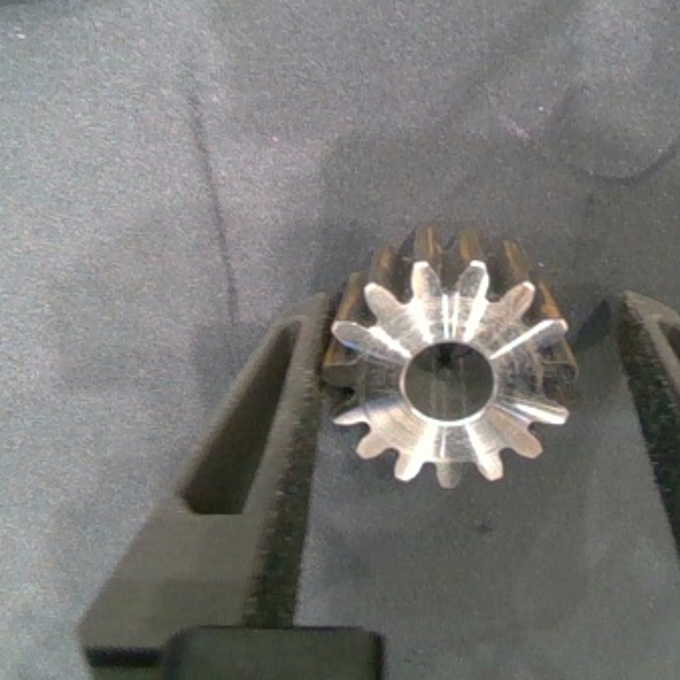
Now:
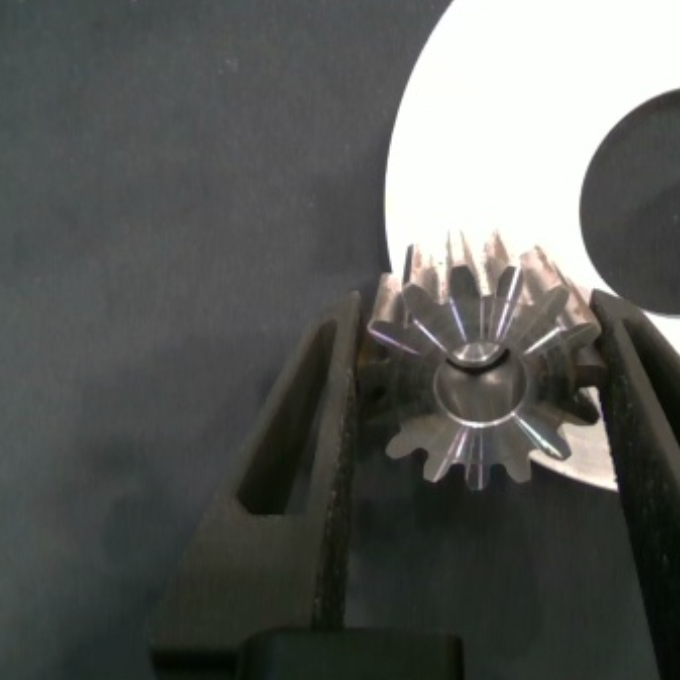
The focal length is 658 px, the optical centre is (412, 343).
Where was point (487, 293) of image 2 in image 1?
moved
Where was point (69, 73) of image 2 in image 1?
out of view
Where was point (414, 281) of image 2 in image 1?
moved
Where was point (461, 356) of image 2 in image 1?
moved
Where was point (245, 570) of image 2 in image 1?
on the gripper
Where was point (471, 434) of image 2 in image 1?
moved
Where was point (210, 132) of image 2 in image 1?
out of view
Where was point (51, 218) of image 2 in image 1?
out of view
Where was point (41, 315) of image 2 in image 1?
out of view
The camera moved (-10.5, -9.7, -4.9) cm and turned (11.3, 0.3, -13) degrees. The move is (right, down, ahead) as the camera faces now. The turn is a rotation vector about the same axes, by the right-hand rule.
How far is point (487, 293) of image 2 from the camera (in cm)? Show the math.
Match in image 1: it moved, so can't triangulate
Depth ≈ 10.7 cm
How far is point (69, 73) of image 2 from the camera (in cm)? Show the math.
Match in image 1: out of view, so can't triangulate
Depth ≈ 15.6 cm
